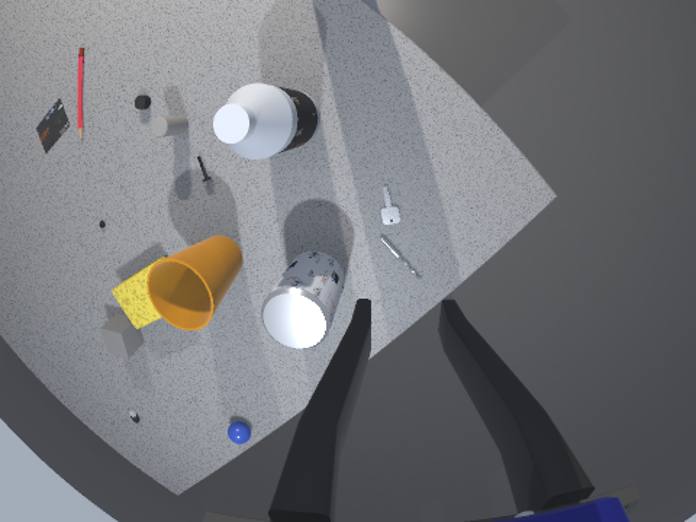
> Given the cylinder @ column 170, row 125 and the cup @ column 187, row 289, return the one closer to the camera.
That would be the cylinder.
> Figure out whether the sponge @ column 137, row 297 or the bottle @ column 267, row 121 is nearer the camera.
The bottle is nearer the lens.
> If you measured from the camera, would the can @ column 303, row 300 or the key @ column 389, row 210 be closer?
The can is closest.
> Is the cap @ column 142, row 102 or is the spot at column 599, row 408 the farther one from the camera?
It's the spot at column 599, row 408.
